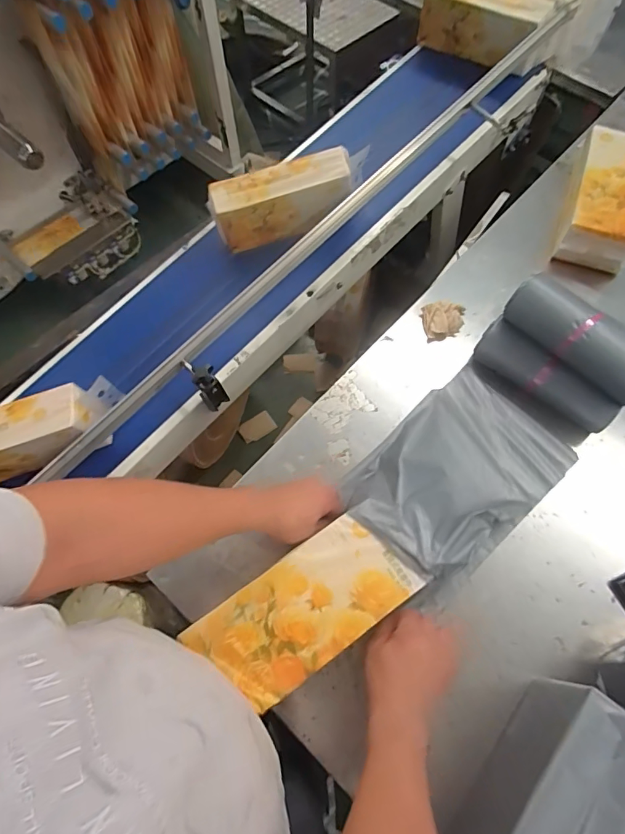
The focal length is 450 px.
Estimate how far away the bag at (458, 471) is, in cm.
67.3
